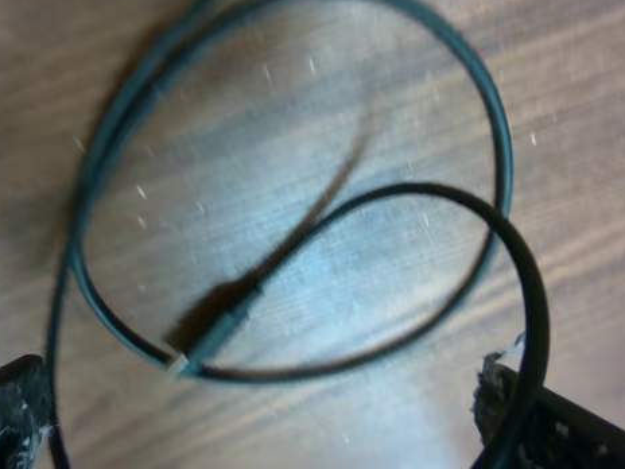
The smaller dark connector at column 202, row 333: how far in front of the fingers, along the direction the hand points? 6.4 centimeters forward.
Side of the smaller dark connector at column 202, row 333 with respect to the end effector: left or right? Confirmed: left.
